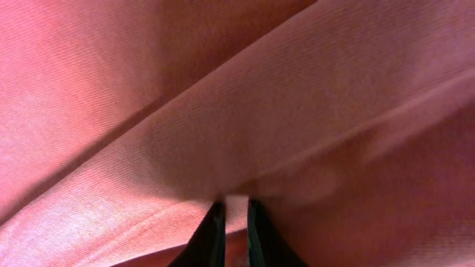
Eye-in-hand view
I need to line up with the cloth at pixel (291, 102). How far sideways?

Right: 1.8 cm

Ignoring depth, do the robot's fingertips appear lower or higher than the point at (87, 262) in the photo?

Higher

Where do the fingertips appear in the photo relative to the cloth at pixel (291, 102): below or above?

Below

